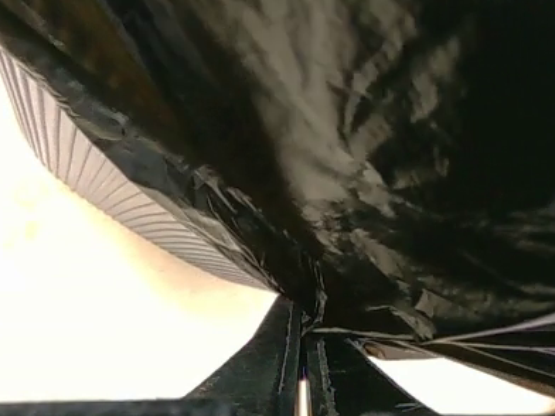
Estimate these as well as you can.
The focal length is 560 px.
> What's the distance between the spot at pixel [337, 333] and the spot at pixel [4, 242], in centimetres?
22.9 centimetres.
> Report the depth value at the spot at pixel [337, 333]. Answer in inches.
4.4 inches.
